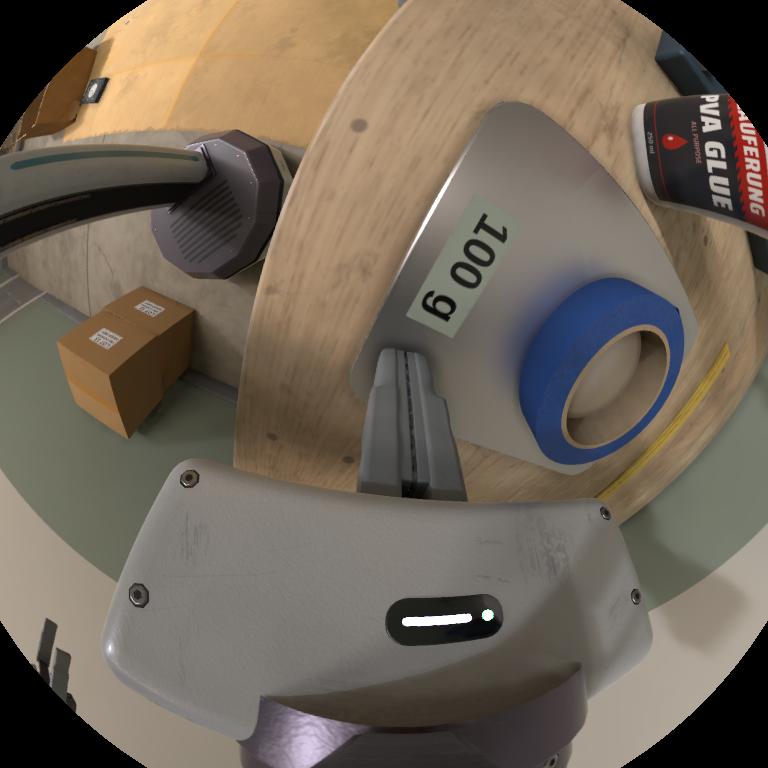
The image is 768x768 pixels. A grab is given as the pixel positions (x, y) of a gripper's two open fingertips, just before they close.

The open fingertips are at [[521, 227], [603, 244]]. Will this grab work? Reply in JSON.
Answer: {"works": false, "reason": "misses"}

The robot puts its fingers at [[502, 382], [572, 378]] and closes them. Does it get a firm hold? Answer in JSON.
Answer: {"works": true}

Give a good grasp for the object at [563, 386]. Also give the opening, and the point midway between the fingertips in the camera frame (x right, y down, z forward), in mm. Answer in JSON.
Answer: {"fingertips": [[530, 449], [576, 405]], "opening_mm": 42, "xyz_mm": [105, 28, 144]}

